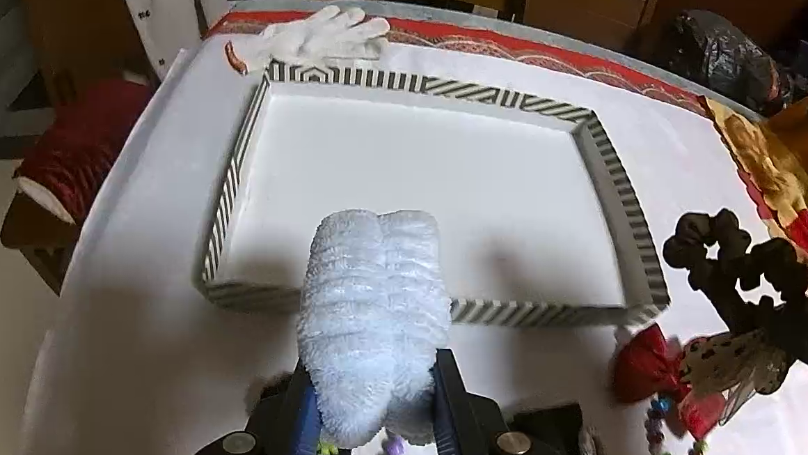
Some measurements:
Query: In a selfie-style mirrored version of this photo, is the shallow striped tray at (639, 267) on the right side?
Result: no
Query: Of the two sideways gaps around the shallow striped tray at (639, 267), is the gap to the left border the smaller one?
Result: no
